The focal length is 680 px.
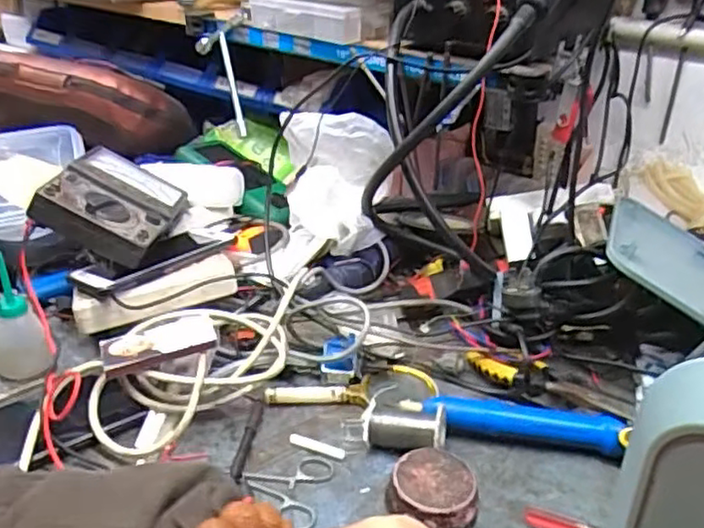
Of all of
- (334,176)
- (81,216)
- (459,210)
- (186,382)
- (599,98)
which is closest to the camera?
(186,382)

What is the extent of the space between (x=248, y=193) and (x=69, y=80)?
0.873 feet

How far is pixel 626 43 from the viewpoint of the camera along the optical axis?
32.48 inches

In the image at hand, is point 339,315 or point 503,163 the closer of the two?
point 339,315

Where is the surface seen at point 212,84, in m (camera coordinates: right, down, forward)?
(-0.210, -0.273, 1.024)

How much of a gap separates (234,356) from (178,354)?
0.354ft

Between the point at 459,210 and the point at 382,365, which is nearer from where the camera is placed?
the point at 382,365

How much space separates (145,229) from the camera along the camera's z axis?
673 mm

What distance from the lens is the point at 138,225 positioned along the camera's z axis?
2.211 ft

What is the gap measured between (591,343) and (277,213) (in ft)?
1.340

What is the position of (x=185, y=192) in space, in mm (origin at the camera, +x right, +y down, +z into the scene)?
(-196, -85, 808)

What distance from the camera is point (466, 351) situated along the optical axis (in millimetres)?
655

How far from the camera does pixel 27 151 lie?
91.2cm

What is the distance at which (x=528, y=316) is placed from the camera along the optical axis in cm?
63.5

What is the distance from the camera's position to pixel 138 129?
926mm

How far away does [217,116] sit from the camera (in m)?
1.088

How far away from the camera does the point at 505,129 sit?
0.950m

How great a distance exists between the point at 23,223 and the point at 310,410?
380mm

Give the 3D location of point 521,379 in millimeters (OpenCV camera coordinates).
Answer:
(152, 102, 605)

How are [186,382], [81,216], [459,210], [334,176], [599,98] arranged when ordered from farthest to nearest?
[459,210], [599,98], [334,176], [81,216], [186,382]

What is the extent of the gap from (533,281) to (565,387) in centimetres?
10.1

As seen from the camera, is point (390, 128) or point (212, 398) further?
point (390, 128)

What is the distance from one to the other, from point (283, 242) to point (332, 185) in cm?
9.6
